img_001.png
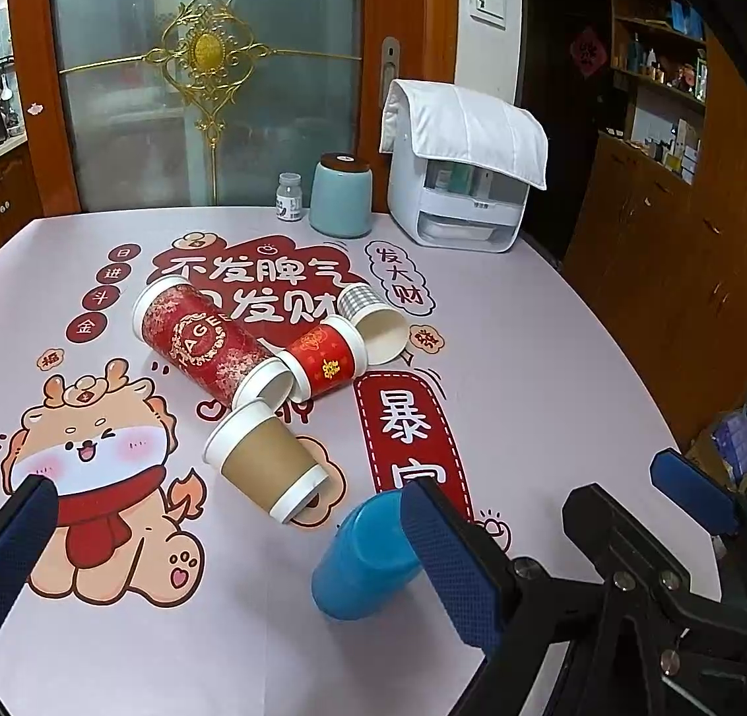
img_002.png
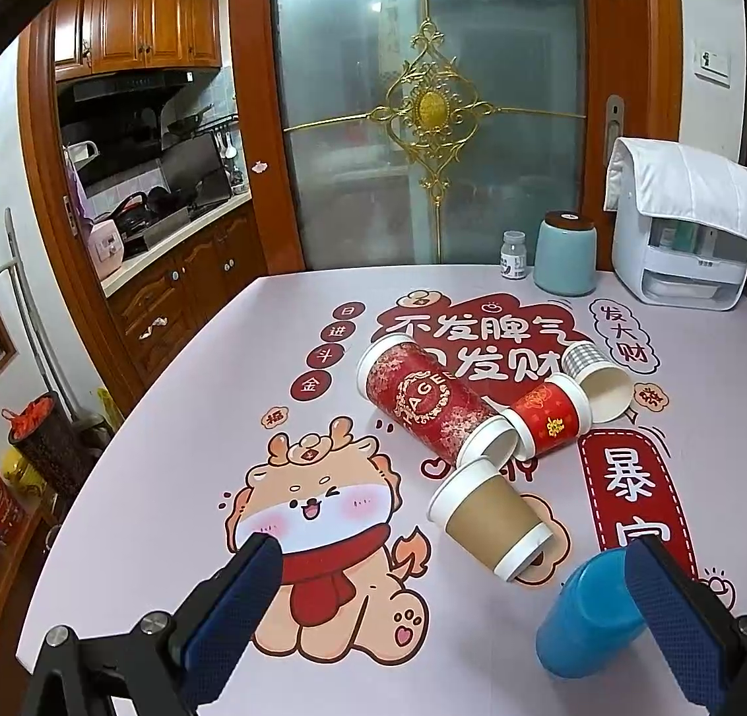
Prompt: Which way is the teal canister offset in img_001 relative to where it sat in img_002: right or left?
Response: left

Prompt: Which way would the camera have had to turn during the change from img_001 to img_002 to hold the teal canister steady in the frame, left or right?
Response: right

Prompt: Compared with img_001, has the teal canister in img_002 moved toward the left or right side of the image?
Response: right

